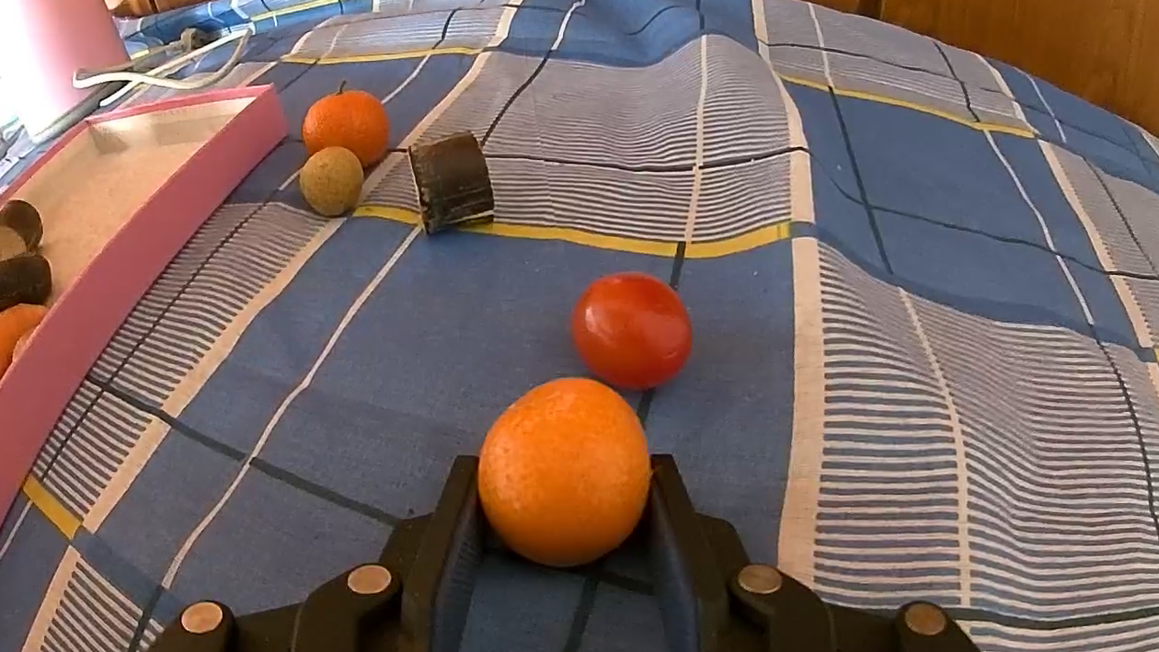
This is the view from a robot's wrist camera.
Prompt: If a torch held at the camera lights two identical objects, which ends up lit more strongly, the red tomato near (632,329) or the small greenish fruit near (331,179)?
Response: The red tomato

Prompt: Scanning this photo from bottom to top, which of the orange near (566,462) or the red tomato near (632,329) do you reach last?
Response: The red tomato

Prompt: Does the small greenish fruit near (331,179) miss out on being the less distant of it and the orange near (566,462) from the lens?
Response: Yes

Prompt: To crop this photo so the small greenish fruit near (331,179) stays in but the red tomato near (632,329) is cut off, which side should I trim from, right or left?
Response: Right

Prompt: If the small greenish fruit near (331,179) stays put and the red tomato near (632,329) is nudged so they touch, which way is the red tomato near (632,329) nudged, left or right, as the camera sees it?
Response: Left

